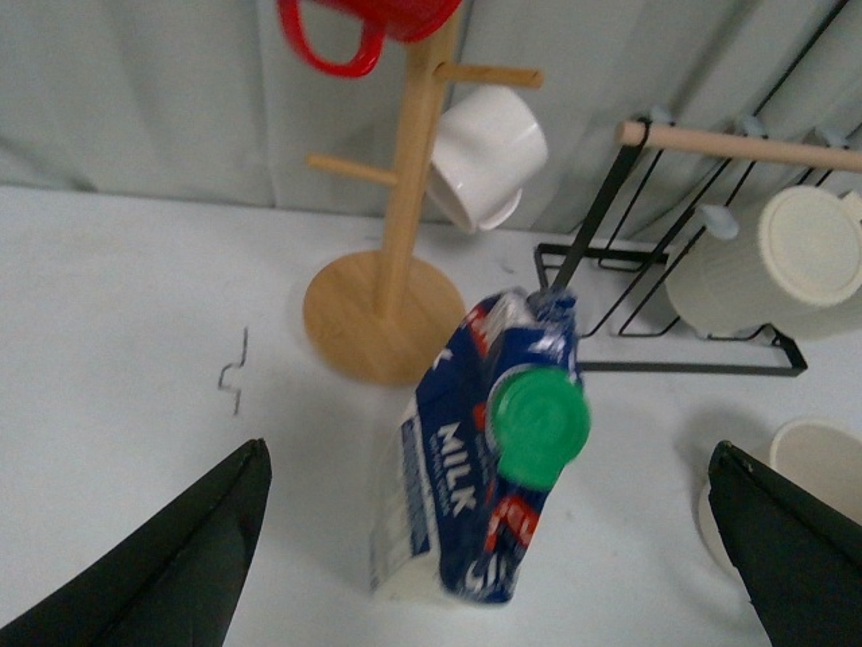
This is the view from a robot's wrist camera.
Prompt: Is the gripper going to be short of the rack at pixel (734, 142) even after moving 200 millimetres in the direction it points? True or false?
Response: True.

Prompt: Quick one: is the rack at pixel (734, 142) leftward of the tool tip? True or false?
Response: False.

